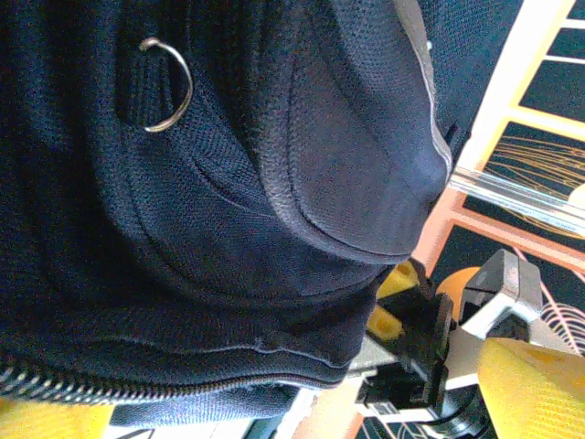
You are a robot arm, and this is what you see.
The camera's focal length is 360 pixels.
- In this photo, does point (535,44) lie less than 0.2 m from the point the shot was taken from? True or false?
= False.
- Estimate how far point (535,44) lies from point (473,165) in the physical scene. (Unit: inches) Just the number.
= 14.1
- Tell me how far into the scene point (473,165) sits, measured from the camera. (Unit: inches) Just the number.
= 30.7
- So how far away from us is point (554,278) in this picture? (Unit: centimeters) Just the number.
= 73.8
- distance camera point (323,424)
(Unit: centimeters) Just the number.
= 76.1
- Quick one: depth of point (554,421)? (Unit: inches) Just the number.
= 2.8
